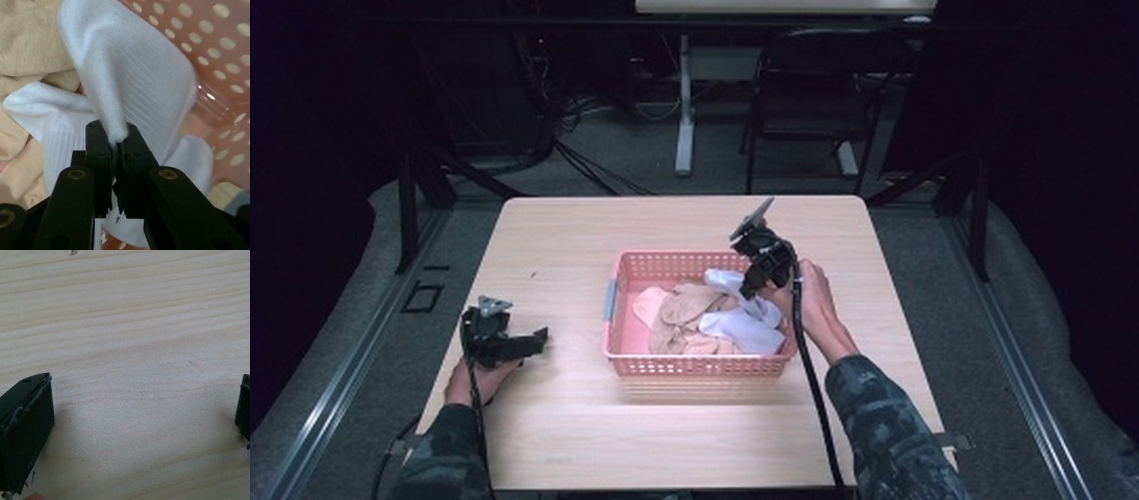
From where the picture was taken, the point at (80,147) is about 15 cm away.
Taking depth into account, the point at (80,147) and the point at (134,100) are 5 cm apart.
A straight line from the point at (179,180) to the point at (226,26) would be 9 cm long.
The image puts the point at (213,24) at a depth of 13 cm.
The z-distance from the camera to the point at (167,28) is 16 cm.
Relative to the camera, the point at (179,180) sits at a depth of 7 cm.
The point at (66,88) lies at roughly 17 cm from the camera.
